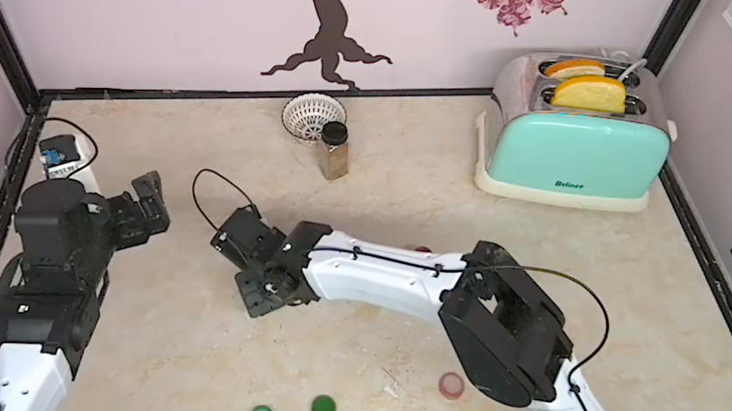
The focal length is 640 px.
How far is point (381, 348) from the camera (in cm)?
91.8
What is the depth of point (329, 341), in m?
0.920
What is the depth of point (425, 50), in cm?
121.8
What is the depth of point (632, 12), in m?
1.145
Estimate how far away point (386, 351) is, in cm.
91.3
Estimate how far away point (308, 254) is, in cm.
69.4
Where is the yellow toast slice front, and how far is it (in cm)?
(599, 94), 95.3 cm
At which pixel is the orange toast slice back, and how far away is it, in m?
(567, 68), 0.985 m
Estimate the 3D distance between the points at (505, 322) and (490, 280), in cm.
4.2
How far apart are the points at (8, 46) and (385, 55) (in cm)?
68.9
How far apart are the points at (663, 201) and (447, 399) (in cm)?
52.5
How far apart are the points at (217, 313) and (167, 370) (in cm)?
10.6
